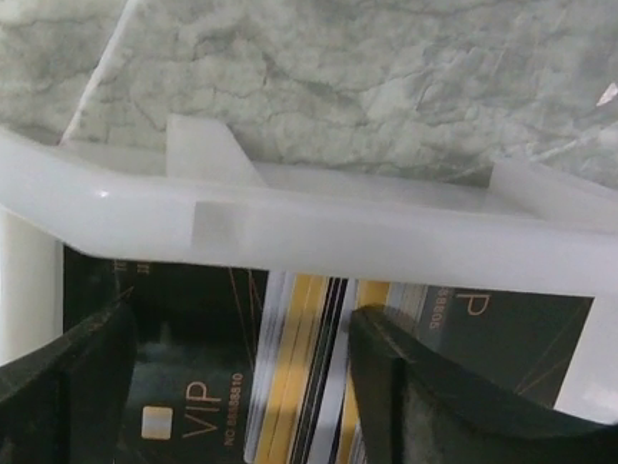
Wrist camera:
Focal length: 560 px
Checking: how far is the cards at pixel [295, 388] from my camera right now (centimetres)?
Approximately 15 cm
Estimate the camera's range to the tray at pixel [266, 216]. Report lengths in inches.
Approximately 3 in
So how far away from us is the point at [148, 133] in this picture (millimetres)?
Approximately 142 mm
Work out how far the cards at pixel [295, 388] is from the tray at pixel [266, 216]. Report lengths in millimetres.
Approximately 92 mm
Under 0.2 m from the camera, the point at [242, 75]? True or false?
True
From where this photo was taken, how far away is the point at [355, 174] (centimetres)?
Approximately 16 cm
